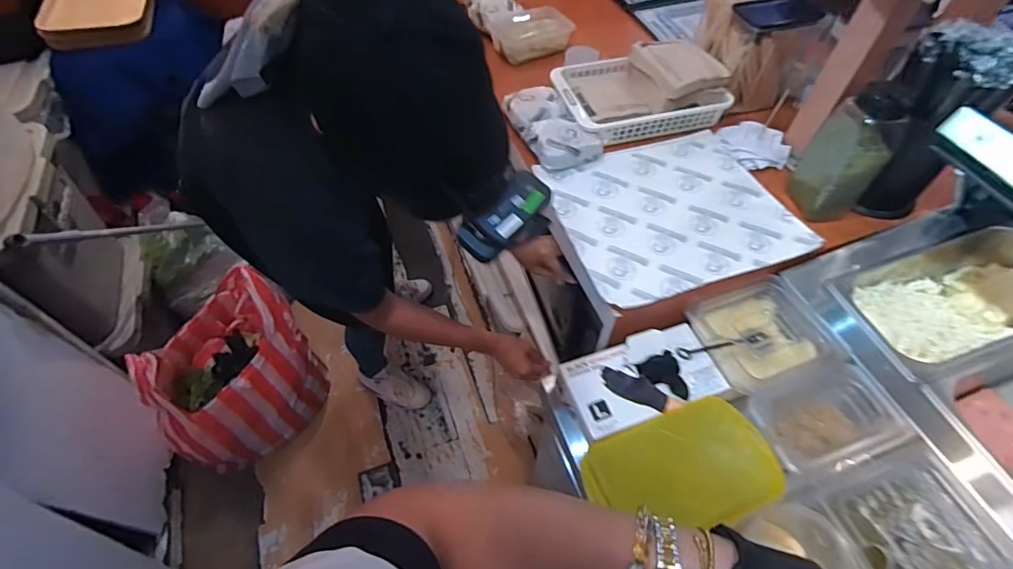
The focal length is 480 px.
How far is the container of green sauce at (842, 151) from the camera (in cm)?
72.8
